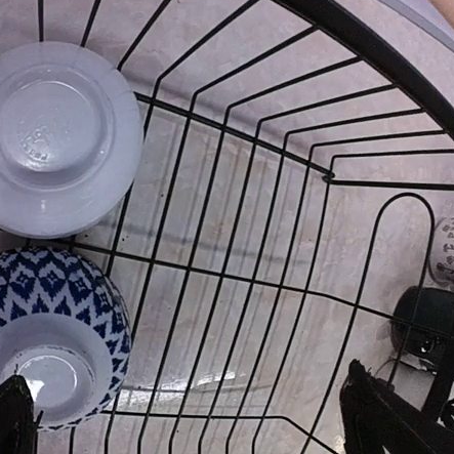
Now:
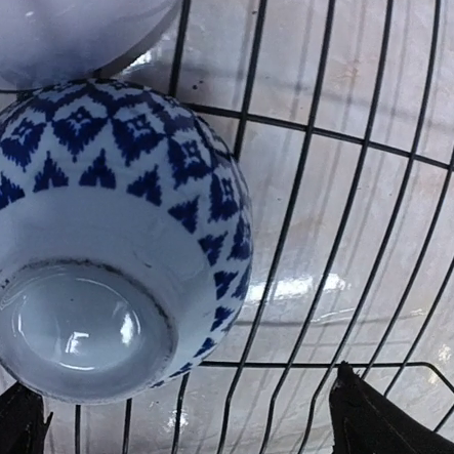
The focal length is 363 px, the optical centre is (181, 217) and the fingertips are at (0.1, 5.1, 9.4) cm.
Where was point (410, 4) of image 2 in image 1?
[262, 183]
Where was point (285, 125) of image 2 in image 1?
[173, 266]
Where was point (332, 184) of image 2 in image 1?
[203, 299]
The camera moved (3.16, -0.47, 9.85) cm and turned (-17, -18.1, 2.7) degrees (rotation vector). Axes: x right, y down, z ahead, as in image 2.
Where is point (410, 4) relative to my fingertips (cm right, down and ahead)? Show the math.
In image 1: (262, 183)
Lens distortion: too large to triangulate
Estimated depth ≈ 13.1 cm
Right of the camera ≈ 11.2 cm
Down from the camera ≈ -10.4 cm
Offset = (right, down, depth) − fingertips = (11.2, -10.4, 13.1) − (0.1, 5.1, 9.4) = (11.1, -15.5, 3.7) cm
Between the fingers? no
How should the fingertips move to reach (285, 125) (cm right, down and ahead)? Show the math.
In image 1: (173, 266)
Lens distortion: too large to triangulate
Estimated depth ≈ 14.8 cm
Right of the camera ≈ 4.5 cm
Down from the camera ≈ -3.9 cm
Offset = (right, down, depth) − fingertips = (4.5, -3.9, 14.8) − (0.1, 5.1, 9.4) = (4.4, -9.0, 5.4) cm
Between the fingers? no
